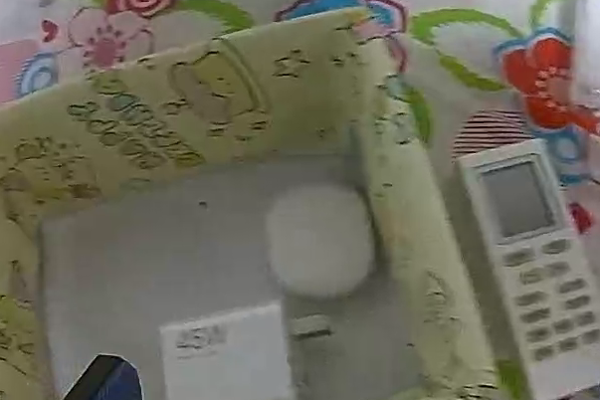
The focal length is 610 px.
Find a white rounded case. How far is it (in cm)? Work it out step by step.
Pixel: (317, 240)
Edge pixels: (315, 184), (327, 301)
Size in the image = √((327 - 315)² + (301 - 184)²) = 118 px
Physical size ≈ 5.3 cm
Distance from the camera = focal length × physical size / size in the image = 610 × 5.3 / 118 = 27.4 cm
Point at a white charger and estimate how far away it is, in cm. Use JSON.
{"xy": [228, 359], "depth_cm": 23.7}
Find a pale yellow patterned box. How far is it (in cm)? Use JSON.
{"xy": [380, 136], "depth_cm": 21.9}
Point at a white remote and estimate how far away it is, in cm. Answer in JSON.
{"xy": [544, 267], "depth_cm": 26.5}
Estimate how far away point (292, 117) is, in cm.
26.7
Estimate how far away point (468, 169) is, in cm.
28.6
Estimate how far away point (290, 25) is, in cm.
22.5
